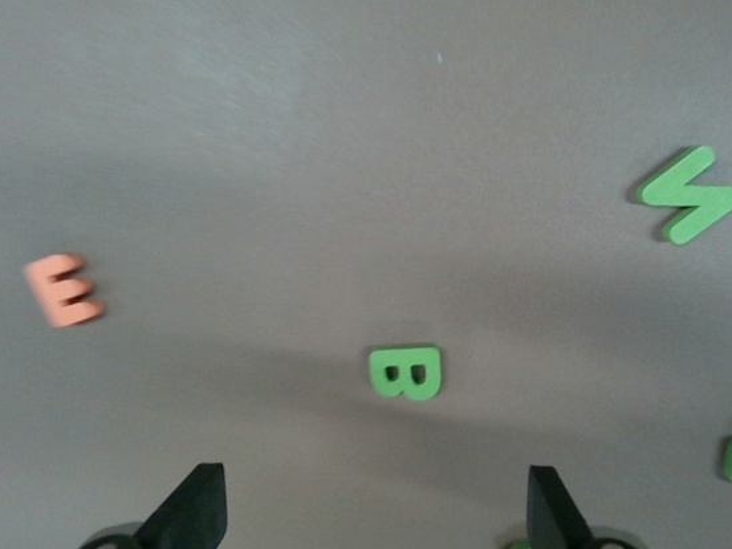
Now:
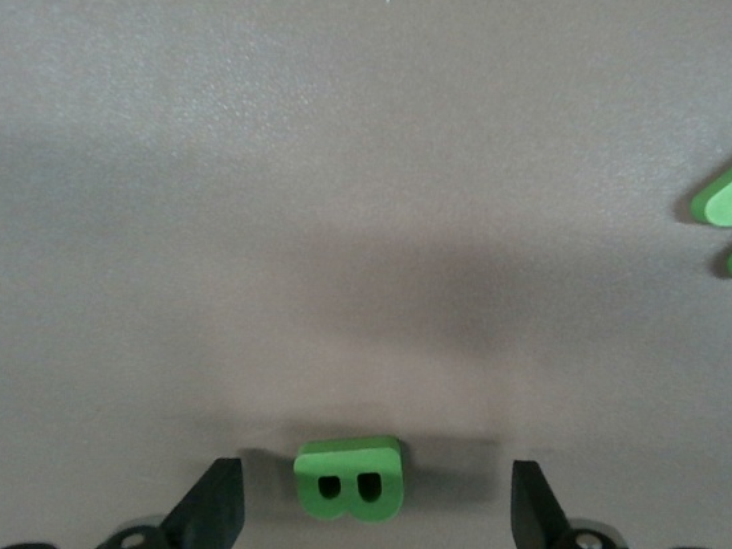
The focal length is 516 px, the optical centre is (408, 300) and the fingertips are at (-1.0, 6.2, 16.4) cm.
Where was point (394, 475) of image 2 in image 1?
[435, 367]
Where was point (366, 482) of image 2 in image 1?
[416, 371]
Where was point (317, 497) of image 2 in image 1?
[384, 380]
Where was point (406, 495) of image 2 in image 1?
[443, 382]
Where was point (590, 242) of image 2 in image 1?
[568, 216]
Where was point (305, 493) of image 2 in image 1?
[376, 376]
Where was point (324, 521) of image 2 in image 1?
[388, 397]
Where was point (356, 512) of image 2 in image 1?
[409, 391]
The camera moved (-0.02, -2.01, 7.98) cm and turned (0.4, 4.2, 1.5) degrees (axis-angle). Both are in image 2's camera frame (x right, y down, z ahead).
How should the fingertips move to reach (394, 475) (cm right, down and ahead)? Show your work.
Match in image 1: (435, 367)
Lens distortion: small
Without the rotation = (435, 367) rotated by (-0.4, -4.2, -1.5) degrees = (399, 370)
Shift in y = 370 - 475 = -105 px
Pixels from centre = 370 - 300 = 70 px
Depth = (focal length * move down - pixels from centre * move ahead) / shift = (516 * (-2.01) - 70 * 7.98) / (-105) = (-1037.16 - 558.6) / (-105) = -1595.76 / (-105) = 15.2 cm
Right of the camera = (x - centre x) * depth / focal length = (394 - 408) * 15.2 / 516 = -0.4 cm
Down from the camera = (y - centre y) * depth / focal length = (475 - 300) * 15.2 / 516 = 5.2 cm
Offset = (right, down, depth) - fingertips = (-0.4, 5.2, 15.2) - (-1.0, 6.2, 16.4) = (0.6, -1.0, -1.2) cm
Between the fingers? maybe
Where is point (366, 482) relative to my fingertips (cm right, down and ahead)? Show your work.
Match in image 1: (416, 371)
Lens distortion: small
Without the rotation = (416, 371) rotated by (-0.4, -4.2, -1.5) degrees = (380, 375)
Shift in y = 375 - 482 = -107 px
Pixels from centre = 375 - 300 = 75 px
Depth = (focal length * move down - pixels from centre * move ahead) / shift = (516 * (-2.01) - 75 * 7.98) / (-107) = (-1037.16 - 598.5) / (-107) = -1635.66 / (-107) = 15.3 cm
Right of the camera = (x - centre x) * depth / focal length = (366 - 408) * 15.3 / 516 = -1.2 cm
Down from the camera = (y - centre y) * depth / focal length = (482 - 300) * 15.3 / 516 = 5.4 cm
Offset = (right, down, depth) - fingertips = (-1.2, 5.4, 15.3) - (-1.0, 6.2, 16.4) = (-0.2, -0.8, -1.1) cm
Between the fingers? yes
